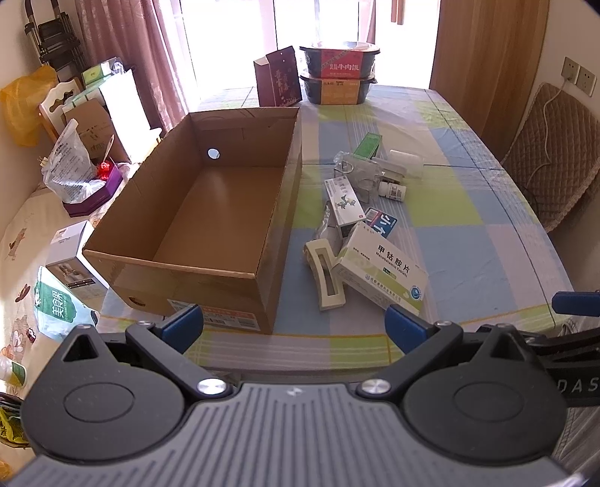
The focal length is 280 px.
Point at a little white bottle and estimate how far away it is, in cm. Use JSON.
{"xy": [392, 191], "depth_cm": 45.0}
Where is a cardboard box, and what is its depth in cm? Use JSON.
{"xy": [210, 209], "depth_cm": 46.8}
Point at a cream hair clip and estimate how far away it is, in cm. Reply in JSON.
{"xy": [325, 279], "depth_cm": 33.2}
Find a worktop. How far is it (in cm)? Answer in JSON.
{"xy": [468, 209], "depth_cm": 44.3}
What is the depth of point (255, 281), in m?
0.231
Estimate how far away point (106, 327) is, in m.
0.324
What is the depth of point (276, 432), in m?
0.044
